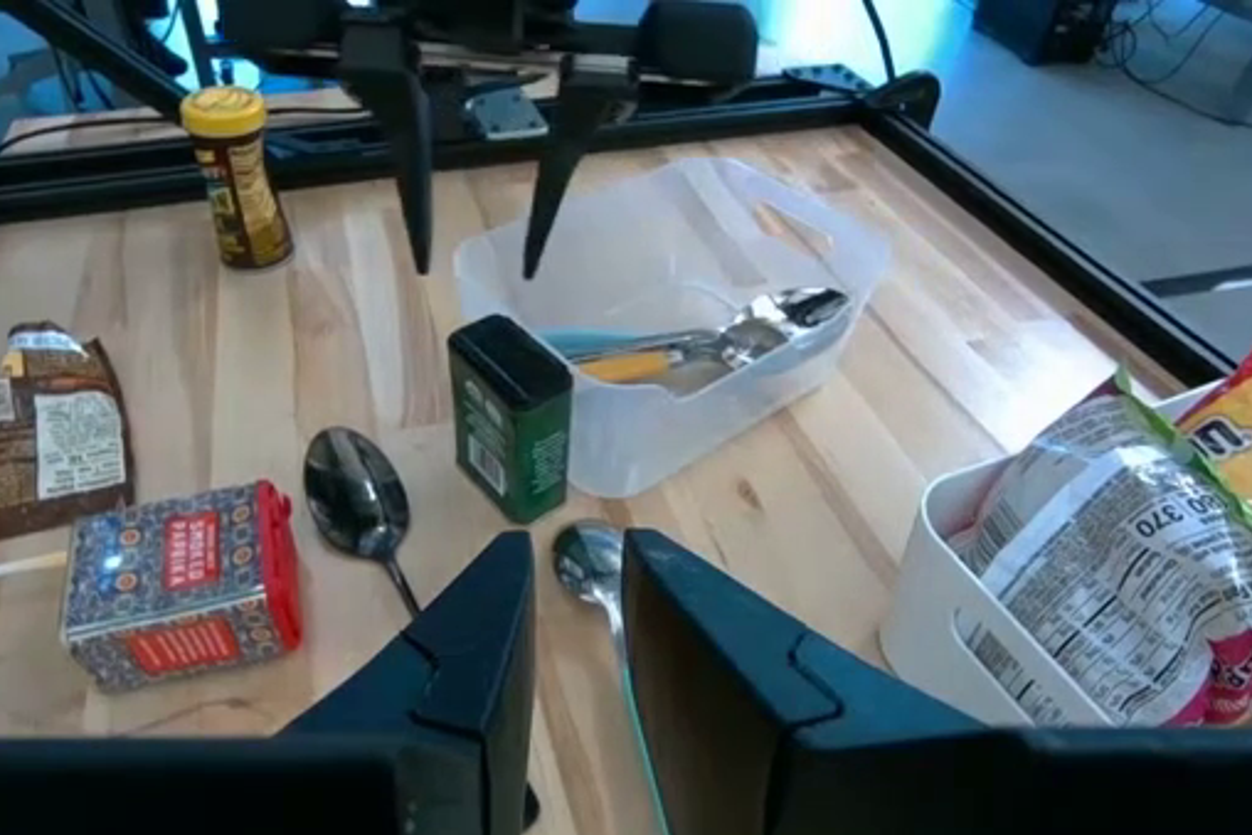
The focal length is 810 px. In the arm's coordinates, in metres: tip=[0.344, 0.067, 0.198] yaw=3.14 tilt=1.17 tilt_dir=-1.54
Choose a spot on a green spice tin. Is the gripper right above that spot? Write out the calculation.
Green spice tin: pixel (511, 380)
Where the gripper would land: below the picture
Offset right in the picture ≈ -0.022 m
Offset up in the picture ≈ 0.192 m
Picture right, in the arm's axes = (cos(yaw), sin(yaw)) = (cos(3.14), sin(3.14)) = (-1.000, 0.002)
Picture up, in the arm's axes = (-sin(yaw), cos(yaw)) = (-0.002, -1.000)
Move = offset right * picture right + offset up * picture up = -0.022 * (-1.000, 0.002) + 0.192 * (-0.002, -1.000) = (0.022, -0.192) m
Target = tip + move = (0.344, 0.067) + (0.022, -0.192) = (0.366, -0.125) m
Length of the move = sqrt(0.022^2 + (-0.192)^2) = 0.193 m
Lined up (within 0.02 m)? 0.193 >= 0.02, so no
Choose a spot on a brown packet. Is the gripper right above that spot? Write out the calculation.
Brown packet: pixel (52, 479)
Where the gripper would land: below the picture
Offset right in the picture ≈ -0.253 m
Offset up in the picture ≈ 0.205 m
Picture right, in the arm's axes = (cos(yaw), sin(yaw)) = (cos(3.14), sin(3.14)) = (-1.000, 0.002)
Picture up, in the arm's axes = (-sin(yaw), cos(yaw)) = (-0.002, -1.000)
Move = offset right * picture right + offset up * picture up = -0.253 * (-1.000, 0.002) + 0.205 * (-0.002, -1.000) = (0.253, -0.206) m
Target = tip + move = (0.344, 0.067) + (0.253, -0.206) = (0.597, -0.139) m
Length of the move = sqrt(0.253^2 + (-0.206)^2) = 0.326 m
Lined up (within 0.02 m)? 0.326 >= 0.02, so no
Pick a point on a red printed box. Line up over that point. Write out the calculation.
Red printed box: pixel (183, 607)
Where the gripper would land: below the picture
Offset right in the picture ≈ -0.146 m
Offset up in the picture ≈ 0.107 m
Picture right, in the arm's axes = (cos(yaw), sin(yaw)) = (cos(3.14), sin(3.14)) = (-1.000, 0.002)
Picture up, in the arm's axes = (-sin(yaw), cos(yaw)) = (-0.002, -1.000)
Move = offset right * picture right + offset up * picture up = -0.146 * (-1.000, 0.002) + 0.107 * (-0.002, -1.000) = (0.146, -0.107) m
Target = tip + move = (0.344, 0.067) + (0.146, -0.107) = (0.490, -0.040) m
Length of the move = sqrt(0.146^2 + (-0.107)^2) = 0.181 m
Lined up before moving (within 0.02 m)? 0.181 >= 0.02, so no
